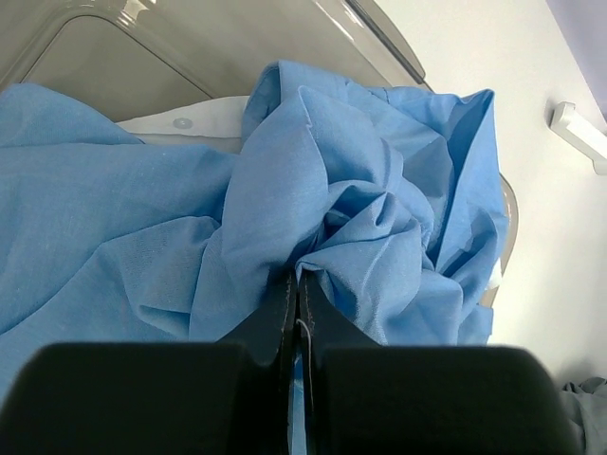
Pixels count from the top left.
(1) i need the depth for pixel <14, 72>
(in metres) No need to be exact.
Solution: Roughly 0.20 m.
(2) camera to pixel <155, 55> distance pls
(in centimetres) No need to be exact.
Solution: Roughly 24 cm.
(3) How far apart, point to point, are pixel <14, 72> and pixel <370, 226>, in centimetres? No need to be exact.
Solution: Roughly 22 cm.
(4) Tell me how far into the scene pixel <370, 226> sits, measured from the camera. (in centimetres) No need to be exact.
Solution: Roughly 14 cm.
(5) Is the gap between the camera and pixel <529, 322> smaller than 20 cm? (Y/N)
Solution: N.
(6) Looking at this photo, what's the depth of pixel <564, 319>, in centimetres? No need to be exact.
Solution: Roughly 57 cm.
